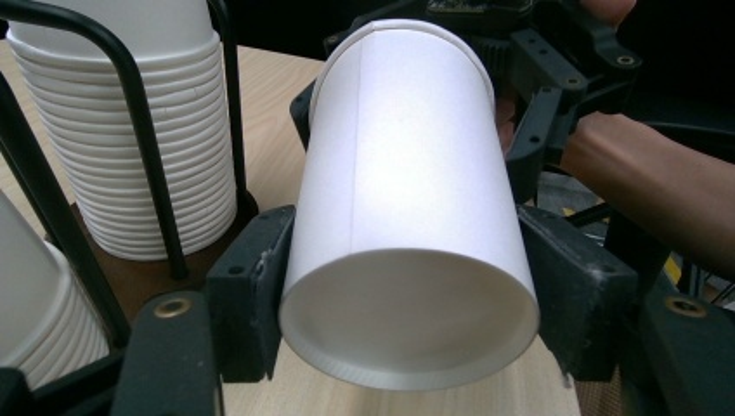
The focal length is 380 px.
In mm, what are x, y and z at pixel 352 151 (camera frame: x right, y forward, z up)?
(-3, 79, 12)

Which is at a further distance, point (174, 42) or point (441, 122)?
point (174, 42)

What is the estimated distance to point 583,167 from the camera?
0.828ft

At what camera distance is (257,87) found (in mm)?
411

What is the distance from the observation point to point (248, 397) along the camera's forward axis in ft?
0.504

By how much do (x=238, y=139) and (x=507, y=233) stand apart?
17.4 centimetres

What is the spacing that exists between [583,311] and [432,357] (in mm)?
34

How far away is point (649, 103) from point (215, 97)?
37.5cm

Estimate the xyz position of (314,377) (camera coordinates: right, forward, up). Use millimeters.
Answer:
(-23, 164, -74)

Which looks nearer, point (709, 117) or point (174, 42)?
point (174, 42)

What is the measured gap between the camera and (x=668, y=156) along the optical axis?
0.235 m

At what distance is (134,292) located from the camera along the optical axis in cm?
17.4

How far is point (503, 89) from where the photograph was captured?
17.3cm

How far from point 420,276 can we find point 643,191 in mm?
244

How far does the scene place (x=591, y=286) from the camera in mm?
64

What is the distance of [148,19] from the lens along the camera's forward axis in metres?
0.133

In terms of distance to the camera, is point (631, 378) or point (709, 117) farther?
point (709, 117)
